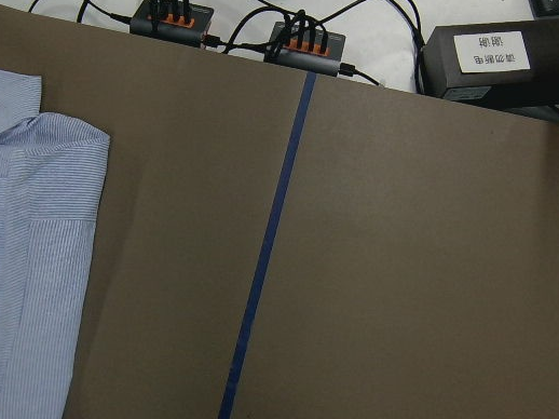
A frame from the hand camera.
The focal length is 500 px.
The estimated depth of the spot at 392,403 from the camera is 0.445 meters.
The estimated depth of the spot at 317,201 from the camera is 0.489 meters.
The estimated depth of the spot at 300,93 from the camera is 0.518 meters.
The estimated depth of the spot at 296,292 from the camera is 0.467 meters.
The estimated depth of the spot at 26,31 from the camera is 0.526 meters.
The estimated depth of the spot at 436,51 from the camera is 0.586 meters.
